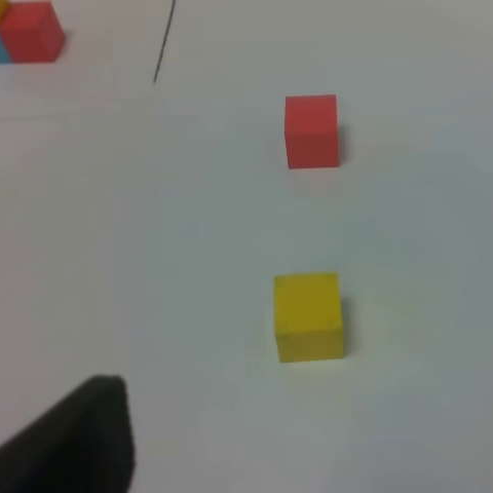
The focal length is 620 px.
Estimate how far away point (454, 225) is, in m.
0.457
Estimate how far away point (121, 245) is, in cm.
46.1
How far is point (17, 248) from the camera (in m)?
0.464
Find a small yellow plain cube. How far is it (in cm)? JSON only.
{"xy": [309, 317], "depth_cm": 37.3}
